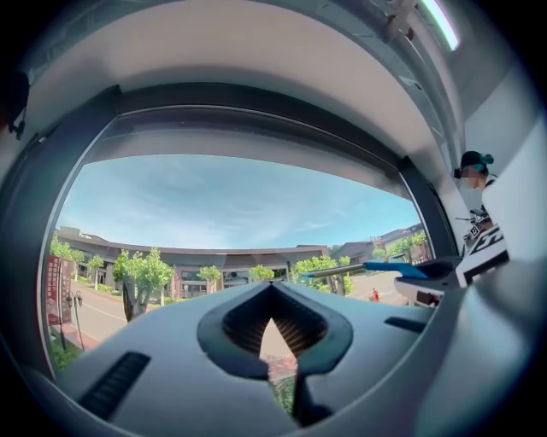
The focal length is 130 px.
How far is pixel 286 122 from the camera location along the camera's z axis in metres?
0.433

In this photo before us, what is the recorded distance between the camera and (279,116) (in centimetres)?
40.9

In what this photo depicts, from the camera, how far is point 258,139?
1.682 ft

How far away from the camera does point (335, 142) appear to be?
0.524 meters

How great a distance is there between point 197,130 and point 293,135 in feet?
1.340

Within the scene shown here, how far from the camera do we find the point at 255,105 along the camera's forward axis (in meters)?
0.369

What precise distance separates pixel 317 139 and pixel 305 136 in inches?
2.43

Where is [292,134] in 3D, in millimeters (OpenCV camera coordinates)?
(89, -363, 486)

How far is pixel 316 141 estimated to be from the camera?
519 millimetres

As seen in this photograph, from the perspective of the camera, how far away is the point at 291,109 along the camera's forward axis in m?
0.400

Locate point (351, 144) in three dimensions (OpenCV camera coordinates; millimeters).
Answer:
(397, -371, 524)

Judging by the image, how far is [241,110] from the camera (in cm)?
37.2

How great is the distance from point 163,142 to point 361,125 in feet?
3.037

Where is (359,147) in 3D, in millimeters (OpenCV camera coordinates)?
(452, -372, 535)

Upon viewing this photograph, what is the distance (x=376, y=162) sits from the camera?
0.627 meters
